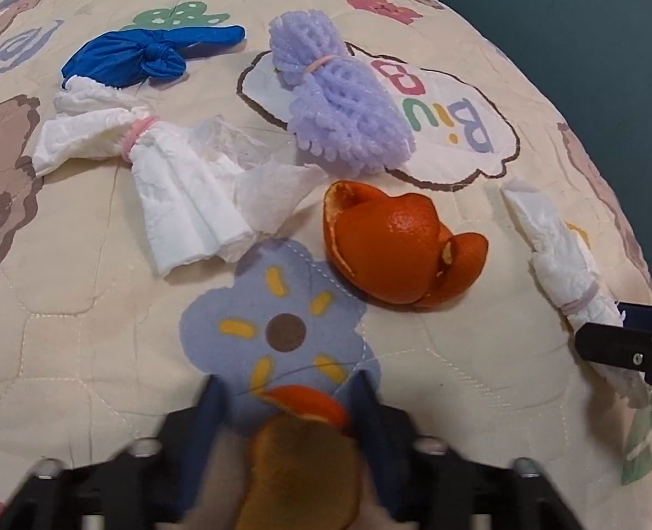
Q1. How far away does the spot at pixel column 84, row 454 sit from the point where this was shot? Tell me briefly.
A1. Around 8.2 cm.

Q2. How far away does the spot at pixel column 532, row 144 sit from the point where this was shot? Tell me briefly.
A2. Around 22.2 cm.

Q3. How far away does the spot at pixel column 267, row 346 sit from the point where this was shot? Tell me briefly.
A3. Around 11.8 cm.

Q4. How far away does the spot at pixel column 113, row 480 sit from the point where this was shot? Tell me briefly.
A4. Around 5.2 cm.

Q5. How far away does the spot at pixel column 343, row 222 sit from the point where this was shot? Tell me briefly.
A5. Around 13.0 cm.

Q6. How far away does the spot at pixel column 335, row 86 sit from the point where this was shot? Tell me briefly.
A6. Around 15.2 cm.

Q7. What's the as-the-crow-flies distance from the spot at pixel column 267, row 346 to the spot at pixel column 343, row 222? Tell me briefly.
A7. It's about 5.5 cm.

